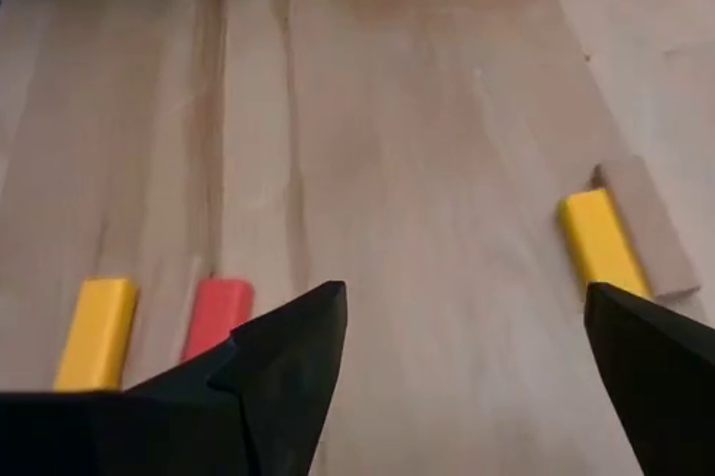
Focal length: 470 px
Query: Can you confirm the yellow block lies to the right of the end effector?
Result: Yes
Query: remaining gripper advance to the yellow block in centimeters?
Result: 11.3
